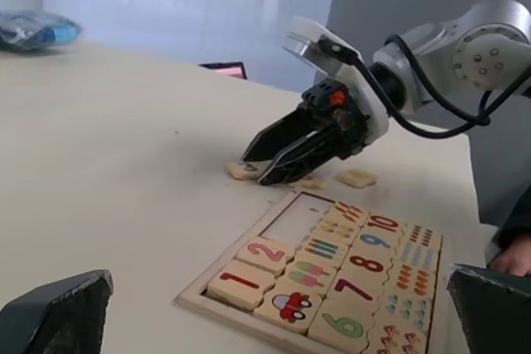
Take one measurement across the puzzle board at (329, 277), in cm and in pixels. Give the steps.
Actual span ≈ 13.0 cm
Edge pixels: (237, 241), (447, 323)
Span in pixels = sqrt((447 - 237)^2 + (323 - 241)^2) = 225 px
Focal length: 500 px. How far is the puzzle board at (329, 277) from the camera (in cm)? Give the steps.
Distance = focal length * actual span / span in pixels = 500 * 13.0 / 225 = 28.9 cm
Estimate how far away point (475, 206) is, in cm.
45.8
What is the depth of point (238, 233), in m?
0.33
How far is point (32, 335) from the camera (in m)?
0.07
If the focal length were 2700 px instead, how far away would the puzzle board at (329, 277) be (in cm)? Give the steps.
Distance = focal length * actual span / span in pixels = 2700 * 13.0 / 225 = 156.0 cm
